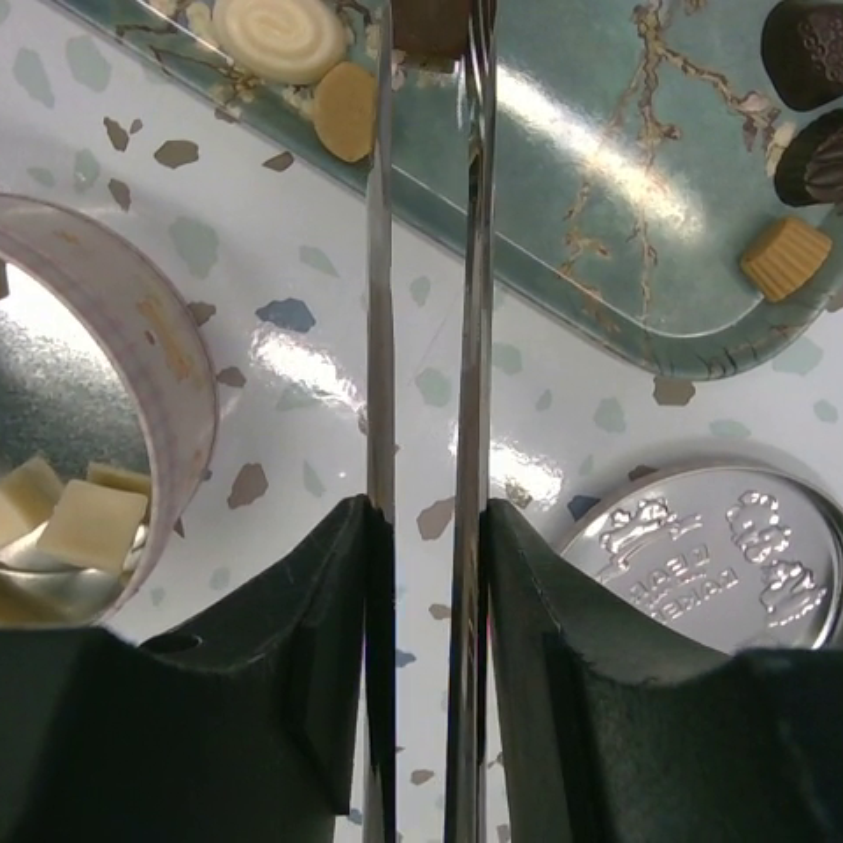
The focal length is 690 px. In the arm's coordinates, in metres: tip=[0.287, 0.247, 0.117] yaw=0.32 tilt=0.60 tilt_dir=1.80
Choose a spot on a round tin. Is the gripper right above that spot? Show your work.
Round tin: pixel (742, 557)
Where the gripper would land: (413, 402)
Offset right in the picture ≈ 0.131 m
Offset up in the picture ≈ -0.068 m
Picture right, in the arm's axes = (cos(yaw), sin(yaw)) = (cos(0.32), sin(0.32)) = (0.949, 0.315)
Picture up, in the arm's axes = (-sin(yaw), cos(yaw)) = (-0.315, 0.949)
Move = offset right * picture right + offset up * picture up = 0.131 * (0.949, 0.315) + (-0.068) * (-0.315, 0.949) = (0.146, -0.023) m
Target = tip + move = (0.287, 0.247) + (0.146, -0.023) = (0.433, 0.224) m
Distance to move = sqrt(0.146^2 + (-0.023)^2) = 0.148 m
Lined up (within 0.02 m)? 0.148 >= 0.02, so no
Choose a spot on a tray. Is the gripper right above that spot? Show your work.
Tray: pixel (643, 118)
Where the gripper would land: (413, 402)
Offset right in the picture ≈ 0.073 m
Offset up in the picture ≈ 0.094 m
Picture right, in the arm's axes = (cos(yaw), sin(yaw)) = (cos(0.32), sin(0.32)) = (0.949, 0.315)
Picture up, in the arm's axes = (-sin(yaw), cos(yaw)) = (-0.315, 0.949)
Move = offset right * picture right + offset up * picture up = 0.073 * (0.949, 0.315) + 0.094 * (-0.315, 0.949) = (0.040, 0.112) m
Target = tip + move = (0.287, 0.247) + (0.040, 0.112) = (0.327, 0.359) m
Distance to move = sqrt(0.040^2 + 0.112^2) = 0.119 m
Lined up (within 0.02 m)? 0.119 >= 0.02, so no
